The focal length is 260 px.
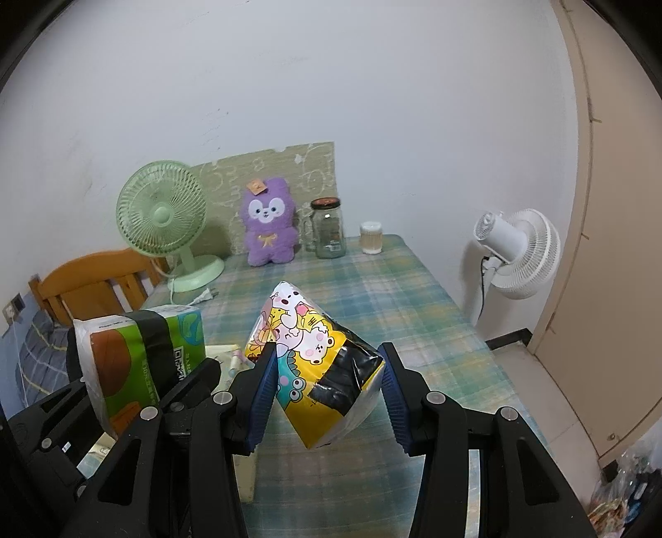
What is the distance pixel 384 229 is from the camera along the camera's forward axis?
29.25 inches

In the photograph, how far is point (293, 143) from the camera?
589mm

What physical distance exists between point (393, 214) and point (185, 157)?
628mm

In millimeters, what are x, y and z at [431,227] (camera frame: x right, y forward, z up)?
(325, 751, 183)

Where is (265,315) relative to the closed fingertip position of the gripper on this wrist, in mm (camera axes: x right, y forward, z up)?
(-35, 3, 21)

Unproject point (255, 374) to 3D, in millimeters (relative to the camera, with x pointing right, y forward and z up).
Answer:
(-29, 92, -35)

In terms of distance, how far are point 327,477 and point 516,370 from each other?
1307 millimetres

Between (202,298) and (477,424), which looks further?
(202,298)

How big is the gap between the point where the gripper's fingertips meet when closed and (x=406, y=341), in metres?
0.281

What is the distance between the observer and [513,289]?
1.958ft

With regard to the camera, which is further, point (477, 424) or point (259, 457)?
point (259, 457)

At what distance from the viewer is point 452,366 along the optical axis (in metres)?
0.323

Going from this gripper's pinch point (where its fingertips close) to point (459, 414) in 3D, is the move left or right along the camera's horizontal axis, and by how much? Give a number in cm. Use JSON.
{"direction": "right", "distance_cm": 4.0}

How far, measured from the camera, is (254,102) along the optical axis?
513 millimetres

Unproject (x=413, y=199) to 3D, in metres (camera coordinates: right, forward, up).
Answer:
(0.250, 0.700, 0.255)

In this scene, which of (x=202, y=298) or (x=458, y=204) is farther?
(x=458, y=204)

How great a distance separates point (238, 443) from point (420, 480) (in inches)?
9.52

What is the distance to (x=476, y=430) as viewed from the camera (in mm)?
61

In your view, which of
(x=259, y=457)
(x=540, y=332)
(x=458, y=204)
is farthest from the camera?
(x=540, y=332)

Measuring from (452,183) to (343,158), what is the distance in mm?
348

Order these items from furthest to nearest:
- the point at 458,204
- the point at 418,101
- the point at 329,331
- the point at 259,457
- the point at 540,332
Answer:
the point at 540,332 → the point at 458,204 → the point at 418,101 → the point at 259,457 → the point at 329,331

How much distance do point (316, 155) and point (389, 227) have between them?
0.300 m

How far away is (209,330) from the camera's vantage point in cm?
44.2

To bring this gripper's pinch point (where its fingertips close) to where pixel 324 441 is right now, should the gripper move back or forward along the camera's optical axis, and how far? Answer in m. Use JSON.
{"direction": "back", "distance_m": 0.027}

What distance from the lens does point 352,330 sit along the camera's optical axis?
0.414m

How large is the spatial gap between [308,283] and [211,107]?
537 millimetres

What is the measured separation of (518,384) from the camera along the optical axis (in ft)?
3.132
